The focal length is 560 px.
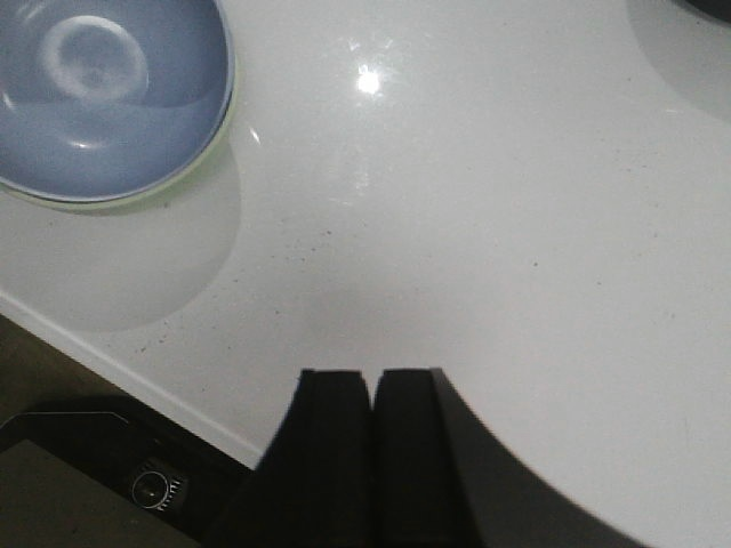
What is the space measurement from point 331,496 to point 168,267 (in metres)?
0.249

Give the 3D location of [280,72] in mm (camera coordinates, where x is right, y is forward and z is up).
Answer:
(-49, 338, 113)

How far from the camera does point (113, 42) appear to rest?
1.012 feet

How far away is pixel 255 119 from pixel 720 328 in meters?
0.289

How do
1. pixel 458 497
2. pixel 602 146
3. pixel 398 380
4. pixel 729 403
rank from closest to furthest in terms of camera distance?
pixel 458 497 < pixel 398 380 < pixel 729 403 < pixel 602 146

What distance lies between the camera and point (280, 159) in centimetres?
32.3

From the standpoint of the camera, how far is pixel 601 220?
0.328 meters

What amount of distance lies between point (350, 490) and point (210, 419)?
22.6 centimetres

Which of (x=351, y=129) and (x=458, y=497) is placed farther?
(x=351, y=129)

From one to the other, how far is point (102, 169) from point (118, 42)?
74mm

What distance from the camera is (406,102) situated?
339mm

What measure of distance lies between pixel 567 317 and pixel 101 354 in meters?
0.248

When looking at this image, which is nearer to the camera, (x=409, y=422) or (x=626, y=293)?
(x=409, y=422)

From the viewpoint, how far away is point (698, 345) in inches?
12.34

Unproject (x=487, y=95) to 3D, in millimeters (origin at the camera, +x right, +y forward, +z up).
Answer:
(76, 344, 101)

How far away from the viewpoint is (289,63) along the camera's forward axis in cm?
34.0

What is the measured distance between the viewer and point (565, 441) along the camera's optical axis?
296mm

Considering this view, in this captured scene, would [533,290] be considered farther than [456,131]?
No

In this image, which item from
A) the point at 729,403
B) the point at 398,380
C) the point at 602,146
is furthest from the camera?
the point at 602,146

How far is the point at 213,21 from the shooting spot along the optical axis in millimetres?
274

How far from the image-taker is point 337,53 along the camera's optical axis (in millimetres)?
344

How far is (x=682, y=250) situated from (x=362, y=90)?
208 millimetres

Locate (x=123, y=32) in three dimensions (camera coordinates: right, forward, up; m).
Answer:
(-0.129, 0.308, 0.124)
